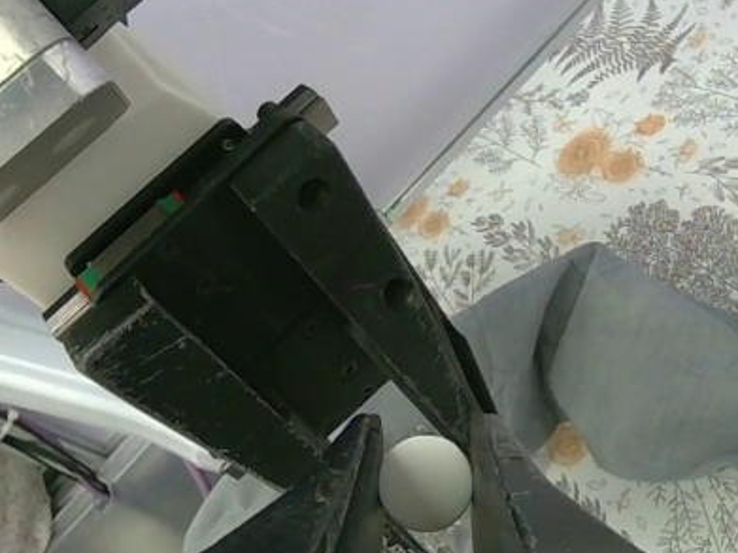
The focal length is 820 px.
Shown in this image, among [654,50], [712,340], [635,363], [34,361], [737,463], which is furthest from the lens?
[654,50]

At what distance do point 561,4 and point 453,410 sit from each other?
0.697m

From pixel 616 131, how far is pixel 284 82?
0.976 feet

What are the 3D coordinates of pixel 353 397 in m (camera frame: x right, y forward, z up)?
(-0.004, 0.237, -0.035)

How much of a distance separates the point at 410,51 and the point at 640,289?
0.401 metres

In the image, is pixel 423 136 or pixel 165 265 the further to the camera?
pixel 423 136

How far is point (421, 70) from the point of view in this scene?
0.793 metres

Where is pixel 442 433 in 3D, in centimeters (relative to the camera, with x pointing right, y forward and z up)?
(1.8, 19.8, -3.9)

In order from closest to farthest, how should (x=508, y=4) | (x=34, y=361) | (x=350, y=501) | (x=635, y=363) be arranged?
(x=350, y=501), (x=635, y=363), (x=34, y=361), (x=508, y=4)

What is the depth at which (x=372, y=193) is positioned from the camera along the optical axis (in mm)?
833

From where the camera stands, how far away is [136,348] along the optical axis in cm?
17.3

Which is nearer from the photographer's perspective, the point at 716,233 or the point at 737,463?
the point at 737,463

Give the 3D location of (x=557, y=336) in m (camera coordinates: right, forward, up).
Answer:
(0.115, 0.489, -0.037)

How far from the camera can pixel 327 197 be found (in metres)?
0.181

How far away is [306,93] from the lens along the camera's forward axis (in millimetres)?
194

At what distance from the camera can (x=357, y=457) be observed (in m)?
0.117

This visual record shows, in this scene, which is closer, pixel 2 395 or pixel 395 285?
pixel 395 285

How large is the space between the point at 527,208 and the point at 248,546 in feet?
1.909

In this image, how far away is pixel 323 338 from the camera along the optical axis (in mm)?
220

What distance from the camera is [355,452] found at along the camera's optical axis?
0.390 ft

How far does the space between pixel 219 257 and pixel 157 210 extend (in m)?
0.017

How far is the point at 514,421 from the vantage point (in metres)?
0.478

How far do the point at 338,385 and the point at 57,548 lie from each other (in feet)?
2.322
